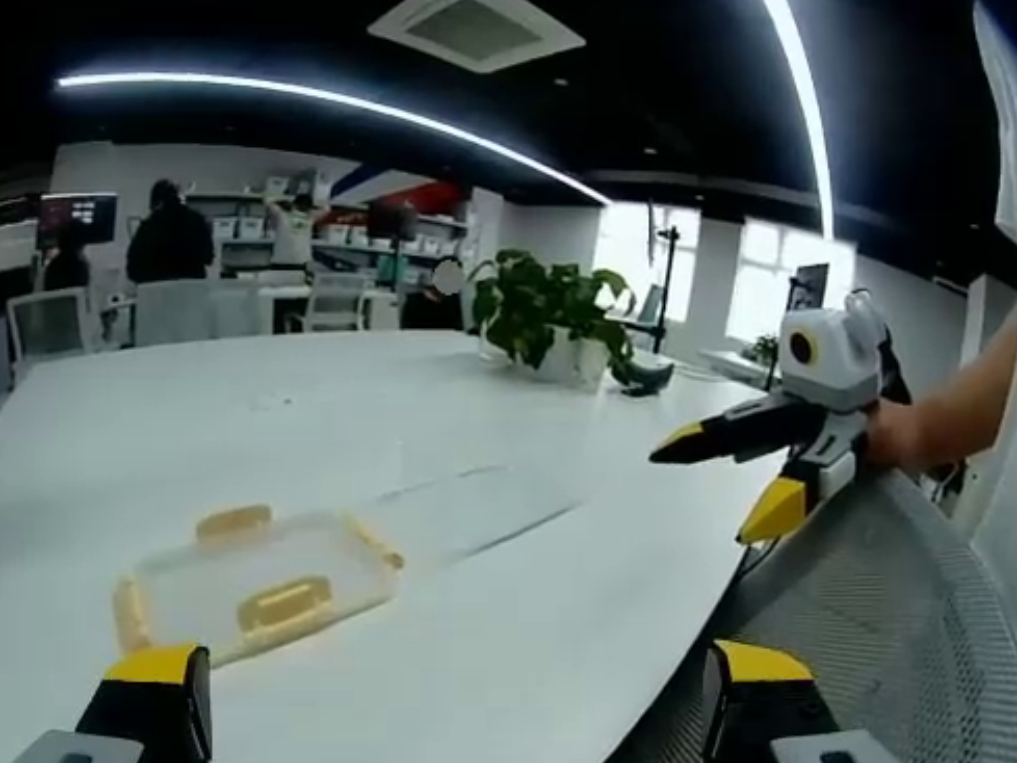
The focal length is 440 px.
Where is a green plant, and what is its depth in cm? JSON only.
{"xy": [531, 300], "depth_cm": 86.9}
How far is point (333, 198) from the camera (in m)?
5.041
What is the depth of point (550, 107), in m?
3.418
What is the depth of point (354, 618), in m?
0.255
